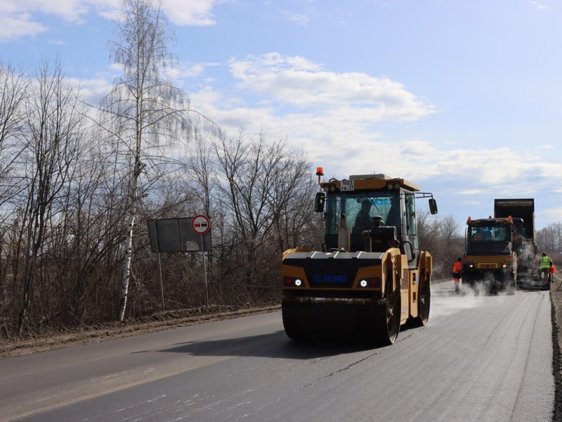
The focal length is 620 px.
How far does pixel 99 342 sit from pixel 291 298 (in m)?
4.05

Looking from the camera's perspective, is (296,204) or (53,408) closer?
(53,408)

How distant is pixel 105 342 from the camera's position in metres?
11.8

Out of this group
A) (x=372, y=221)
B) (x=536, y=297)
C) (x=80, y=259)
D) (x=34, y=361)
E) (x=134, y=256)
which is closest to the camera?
(x=34, y=361)

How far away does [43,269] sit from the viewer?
46.0ft

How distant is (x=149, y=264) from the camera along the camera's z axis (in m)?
18.8

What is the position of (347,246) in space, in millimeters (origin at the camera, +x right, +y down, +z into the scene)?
(1222, 653, 11440)

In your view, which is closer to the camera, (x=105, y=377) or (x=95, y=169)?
(x=105, y=377)

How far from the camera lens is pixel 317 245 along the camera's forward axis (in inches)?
1073

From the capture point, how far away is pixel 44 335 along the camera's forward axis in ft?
41.5

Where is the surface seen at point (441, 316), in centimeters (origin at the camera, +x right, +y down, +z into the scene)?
(417, 273, 1609)

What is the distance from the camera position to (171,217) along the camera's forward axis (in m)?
18.8

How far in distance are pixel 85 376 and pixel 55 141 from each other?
7.13 meters

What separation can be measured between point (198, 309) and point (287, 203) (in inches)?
419

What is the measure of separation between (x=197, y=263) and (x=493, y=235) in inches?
576

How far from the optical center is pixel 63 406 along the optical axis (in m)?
6.43

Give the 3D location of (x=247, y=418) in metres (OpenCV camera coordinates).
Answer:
(-0.31, 1.96, 5.89)

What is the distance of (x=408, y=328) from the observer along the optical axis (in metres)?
13.3

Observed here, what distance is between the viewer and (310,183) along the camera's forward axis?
3065 centimetres

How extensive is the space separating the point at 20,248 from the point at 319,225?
16.0 m

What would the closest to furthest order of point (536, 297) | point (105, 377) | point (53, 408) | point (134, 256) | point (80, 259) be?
point (53, 408) → point (105, 377) → point (80, 259) → point (134, 256) → point (536, 297)

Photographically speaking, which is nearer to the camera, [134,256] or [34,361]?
[34,361]

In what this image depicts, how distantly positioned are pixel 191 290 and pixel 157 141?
5.49 metres
